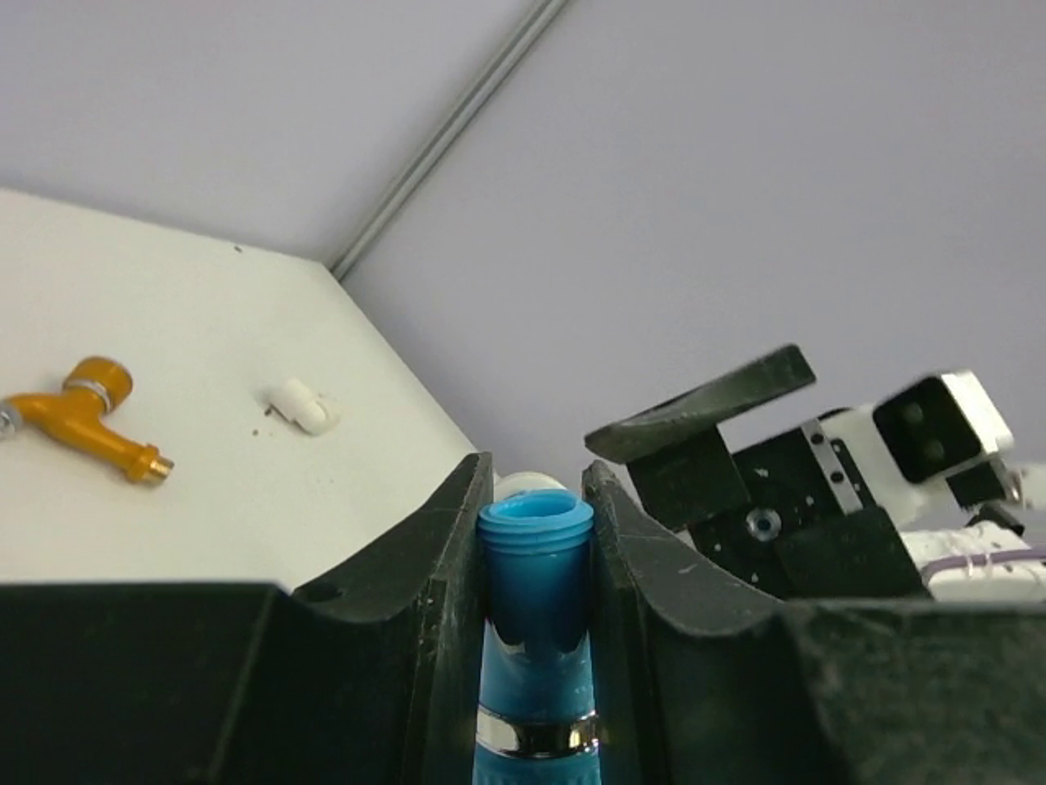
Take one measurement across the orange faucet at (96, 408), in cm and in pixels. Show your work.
Real size ~ 7.0 cm
Edges: (79, 452), (114, 362)
Size in the image = sqrt((114 - 79)**2 + (452 - 362)**2) = 97 px
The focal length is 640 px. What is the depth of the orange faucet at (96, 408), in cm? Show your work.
Distance from the camera = focal length * real size / size in the image = 640 * 7.0 / 97 = 46.2 cm
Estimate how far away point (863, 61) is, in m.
0.76
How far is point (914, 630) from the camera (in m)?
0.03
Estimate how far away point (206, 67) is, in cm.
62.9
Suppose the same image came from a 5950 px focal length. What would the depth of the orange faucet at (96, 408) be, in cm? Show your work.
Distance from the camera = focal length * real size / size in the image = 5950 * 7.0 / 97 = 429.4 cm
